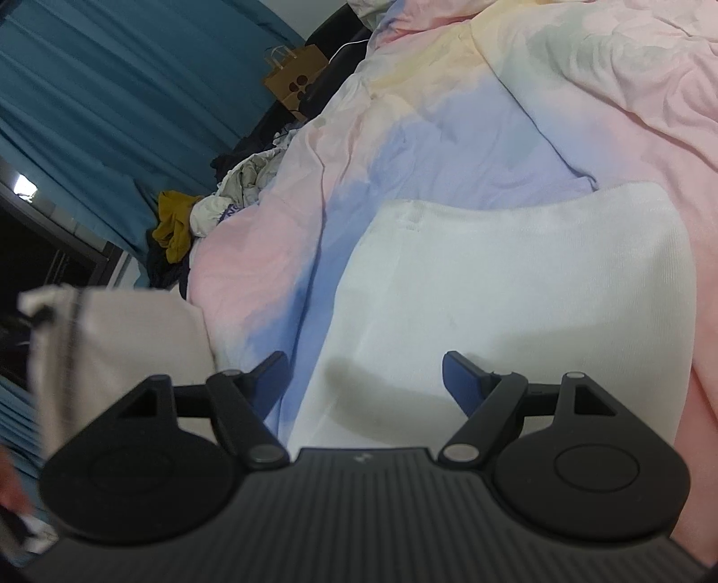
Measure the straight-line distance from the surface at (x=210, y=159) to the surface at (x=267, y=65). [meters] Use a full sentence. Measured in 3D, the distance from the surface at (x=210, y=159) to the surface at (x=267, y=65) is 0.60 m.
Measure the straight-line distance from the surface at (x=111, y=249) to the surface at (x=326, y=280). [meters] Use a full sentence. The straight-line distance between the surface at (x=111, y=249) and the surface at (x=326, y=280) is 1.60 m.
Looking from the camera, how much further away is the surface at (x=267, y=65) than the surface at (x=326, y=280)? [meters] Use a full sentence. Depth-wise, the surface at (x=267, y=65) exceeds the surface at (x=326, y=280) by 1.11 m.
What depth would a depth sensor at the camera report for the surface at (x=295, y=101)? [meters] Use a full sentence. Relative to the camera, the surface at (x=295, y=101) sits at a depth of 1.35 m.
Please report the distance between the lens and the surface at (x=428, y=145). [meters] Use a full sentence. The surface at (x=428, y=145) has a depth from the camera of 0.33 m.
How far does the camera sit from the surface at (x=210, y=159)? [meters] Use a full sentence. The depth of the surface at (x=210, y=159) is 1.37 m.
